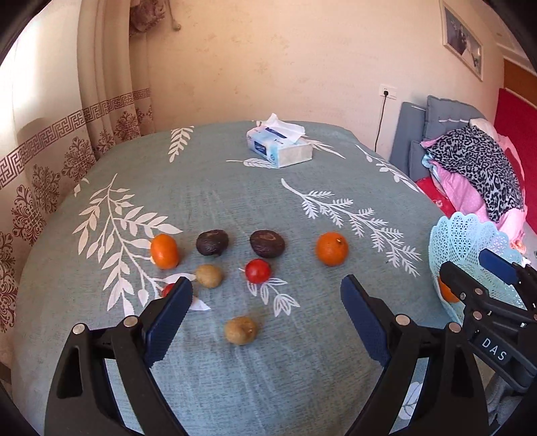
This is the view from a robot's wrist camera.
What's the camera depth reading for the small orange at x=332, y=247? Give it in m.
0.222
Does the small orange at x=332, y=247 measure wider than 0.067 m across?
Nope
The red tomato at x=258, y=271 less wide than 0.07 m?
Yep
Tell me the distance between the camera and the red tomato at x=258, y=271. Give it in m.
0.208
